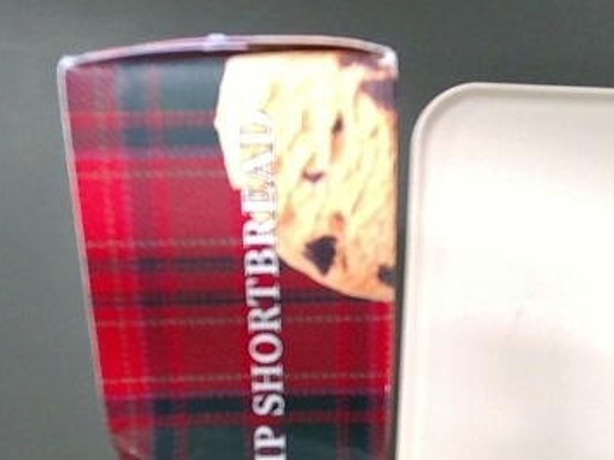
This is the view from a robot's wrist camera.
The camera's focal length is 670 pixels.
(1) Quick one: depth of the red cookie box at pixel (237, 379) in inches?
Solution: Approx. 3.1 inches
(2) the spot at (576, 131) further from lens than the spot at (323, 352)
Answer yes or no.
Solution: Yes
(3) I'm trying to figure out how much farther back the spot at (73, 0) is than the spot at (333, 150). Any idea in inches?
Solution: Approx. 13.1 inches
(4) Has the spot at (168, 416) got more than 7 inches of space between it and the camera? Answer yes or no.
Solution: No
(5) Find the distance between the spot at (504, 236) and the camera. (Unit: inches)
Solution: Approx. 15.7 inches
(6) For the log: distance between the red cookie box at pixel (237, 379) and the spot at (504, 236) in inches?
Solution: Approx. 13.6 inches
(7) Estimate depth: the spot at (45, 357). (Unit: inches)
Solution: Approx. 16.3 inches
